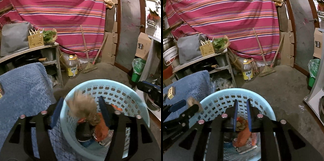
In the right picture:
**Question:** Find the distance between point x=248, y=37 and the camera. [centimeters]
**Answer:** 111.4

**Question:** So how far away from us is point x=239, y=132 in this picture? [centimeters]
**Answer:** 29.2

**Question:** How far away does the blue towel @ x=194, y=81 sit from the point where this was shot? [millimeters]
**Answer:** 377

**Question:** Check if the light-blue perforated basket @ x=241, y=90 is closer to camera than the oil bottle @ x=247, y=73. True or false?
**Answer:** true

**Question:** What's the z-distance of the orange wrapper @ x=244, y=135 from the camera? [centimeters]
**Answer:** 26.7

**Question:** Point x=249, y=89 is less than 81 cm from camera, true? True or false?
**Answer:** false

